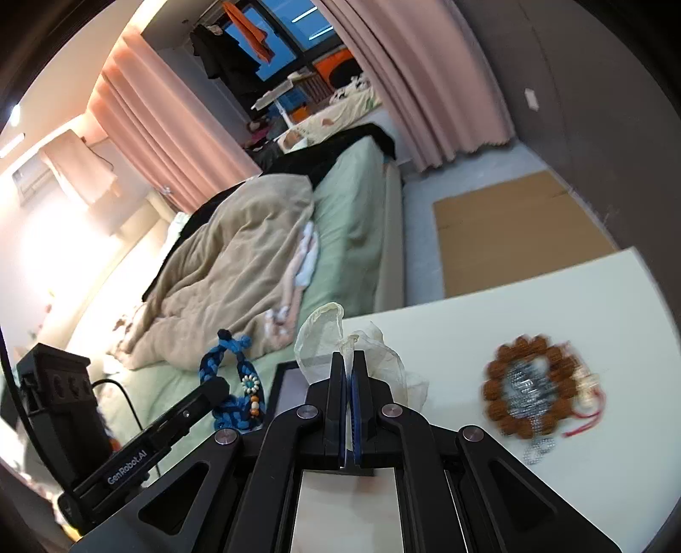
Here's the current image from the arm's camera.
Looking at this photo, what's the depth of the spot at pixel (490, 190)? about 105.7 cm
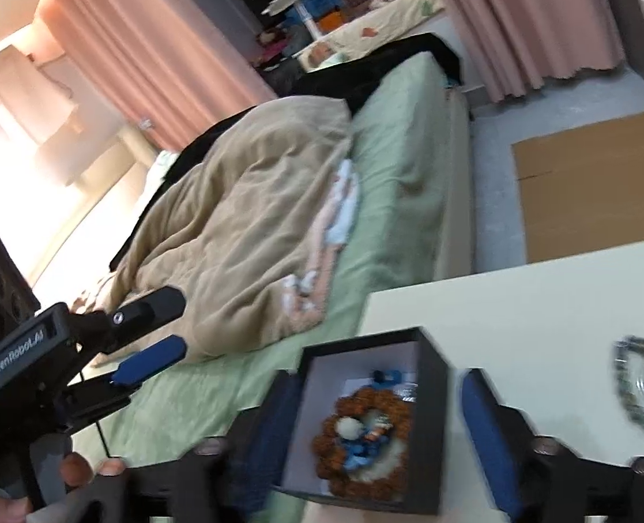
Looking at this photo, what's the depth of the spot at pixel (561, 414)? about 16.8 cm
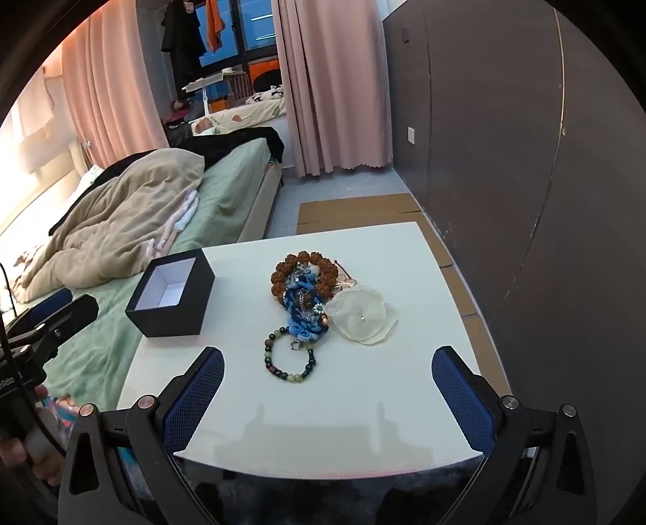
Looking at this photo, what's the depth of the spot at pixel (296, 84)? about 120.5 cm
